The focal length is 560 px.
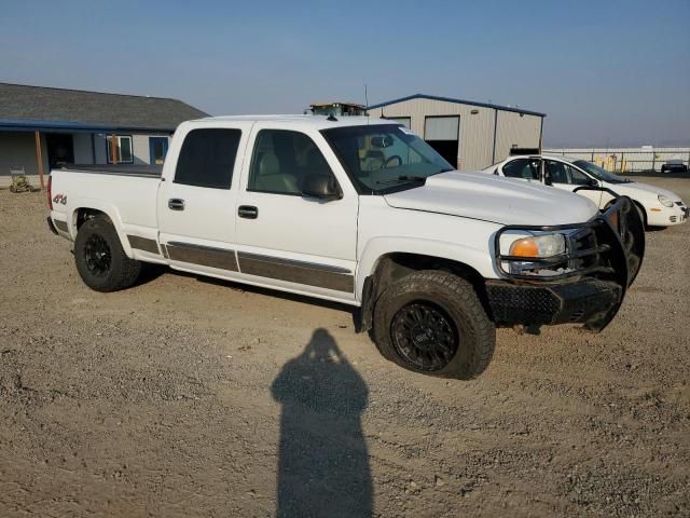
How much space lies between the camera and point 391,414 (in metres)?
3.73

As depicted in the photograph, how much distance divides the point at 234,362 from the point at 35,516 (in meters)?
2.00

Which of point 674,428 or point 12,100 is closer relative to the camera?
point 674,428

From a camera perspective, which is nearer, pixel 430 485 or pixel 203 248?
pixel 430 485

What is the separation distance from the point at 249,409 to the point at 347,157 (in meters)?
2.14

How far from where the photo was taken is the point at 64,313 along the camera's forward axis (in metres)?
5.81

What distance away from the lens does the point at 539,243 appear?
377 centimetres

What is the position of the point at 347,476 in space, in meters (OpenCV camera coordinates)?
(0.01, 1.19, 3.07)

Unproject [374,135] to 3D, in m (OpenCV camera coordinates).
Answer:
(0.27, -1.11, 5.04)

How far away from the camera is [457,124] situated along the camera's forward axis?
27.0 m

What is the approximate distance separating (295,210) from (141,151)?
2570 centimetres

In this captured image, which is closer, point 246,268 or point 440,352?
point 440,352

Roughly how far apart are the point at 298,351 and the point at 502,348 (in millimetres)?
1779

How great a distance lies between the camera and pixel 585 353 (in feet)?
15.5

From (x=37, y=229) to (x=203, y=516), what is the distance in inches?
416

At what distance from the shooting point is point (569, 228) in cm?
388

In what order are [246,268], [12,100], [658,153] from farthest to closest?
[658,153]
[12,100]
[246,268]

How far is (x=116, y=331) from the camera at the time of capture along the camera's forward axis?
528cm

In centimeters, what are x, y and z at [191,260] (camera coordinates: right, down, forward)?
(-150, 2, 546)

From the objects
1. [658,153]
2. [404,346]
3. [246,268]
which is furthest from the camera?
[658,153]

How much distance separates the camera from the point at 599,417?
3.69 metres

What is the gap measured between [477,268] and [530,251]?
37cm

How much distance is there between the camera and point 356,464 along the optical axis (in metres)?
3.18
